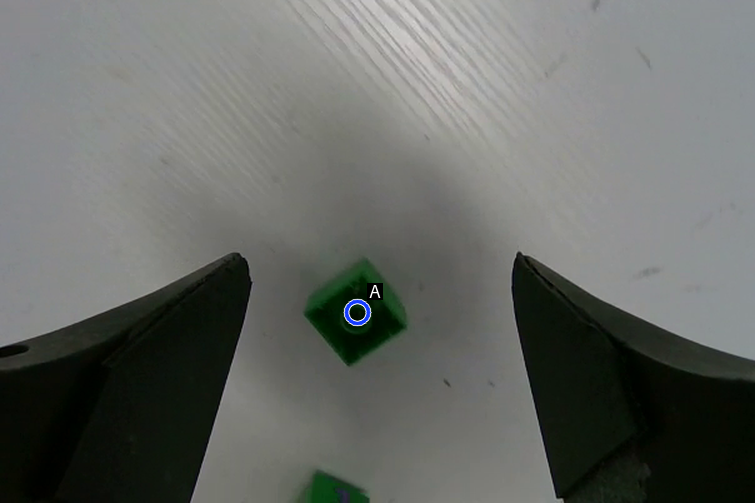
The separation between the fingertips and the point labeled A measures seven centimetres.
